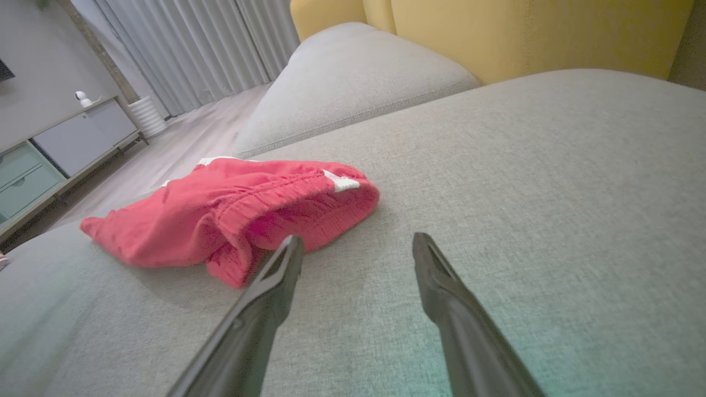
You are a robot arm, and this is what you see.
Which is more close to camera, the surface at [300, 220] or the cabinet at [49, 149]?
The surface at [300, 220].
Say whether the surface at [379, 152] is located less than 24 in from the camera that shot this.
Yes.
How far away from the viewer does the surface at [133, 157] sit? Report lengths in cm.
237.4 cm.
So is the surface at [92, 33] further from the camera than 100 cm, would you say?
Yes.
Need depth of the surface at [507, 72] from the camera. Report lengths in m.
0.481 m.
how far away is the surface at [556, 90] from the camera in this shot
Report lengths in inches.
11.4 in.
